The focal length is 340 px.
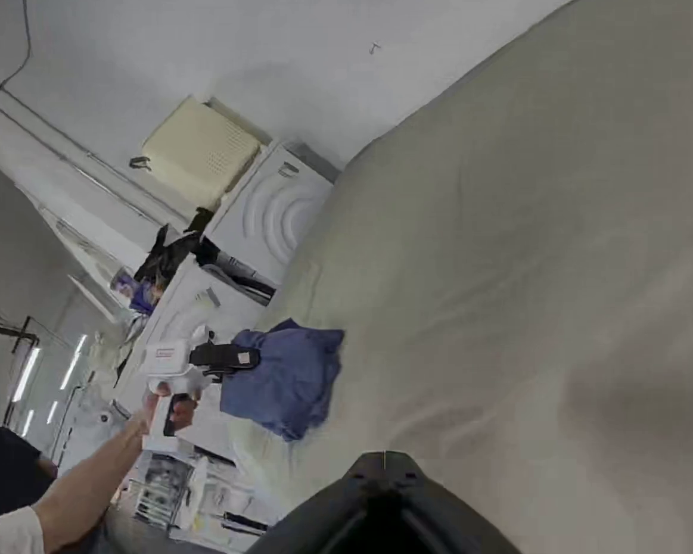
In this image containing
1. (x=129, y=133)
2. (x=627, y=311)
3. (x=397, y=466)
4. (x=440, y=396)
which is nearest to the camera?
(x=397, y=466)

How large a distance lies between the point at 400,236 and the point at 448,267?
17.3 cm

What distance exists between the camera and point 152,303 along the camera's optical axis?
1.09 m

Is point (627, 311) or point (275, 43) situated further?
point (275, 43)

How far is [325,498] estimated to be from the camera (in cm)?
7.6

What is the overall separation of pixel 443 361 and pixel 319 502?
0.24 m

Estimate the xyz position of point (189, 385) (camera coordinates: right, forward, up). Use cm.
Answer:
(-26.1, 50.1, -17.0)

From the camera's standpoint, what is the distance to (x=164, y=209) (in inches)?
75.51

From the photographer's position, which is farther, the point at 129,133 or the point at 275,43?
the point at 129,133

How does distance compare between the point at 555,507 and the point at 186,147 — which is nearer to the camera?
the point at 555,507

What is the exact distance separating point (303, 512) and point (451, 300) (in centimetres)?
28.8

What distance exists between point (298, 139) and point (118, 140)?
1.34 metres

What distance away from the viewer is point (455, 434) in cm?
23.1

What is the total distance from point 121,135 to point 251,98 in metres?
1.13

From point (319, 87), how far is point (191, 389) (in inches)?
47.66

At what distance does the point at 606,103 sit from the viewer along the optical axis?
0.909ft

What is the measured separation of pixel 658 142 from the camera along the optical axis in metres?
0.19

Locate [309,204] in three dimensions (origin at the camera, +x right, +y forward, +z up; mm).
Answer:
(-161, 1439, 311)

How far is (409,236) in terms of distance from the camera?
504mm

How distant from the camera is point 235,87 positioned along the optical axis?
4.611 ft

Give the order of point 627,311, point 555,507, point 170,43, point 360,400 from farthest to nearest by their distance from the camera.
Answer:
point 170,43 > point 360,400 > point 627,311 > point 555,507

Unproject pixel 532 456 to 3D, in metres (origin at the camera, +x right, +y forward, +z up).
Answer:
(0.114, 0.168, -0.110)

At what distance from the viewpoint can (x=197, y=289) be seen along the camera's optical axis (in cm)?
113.0
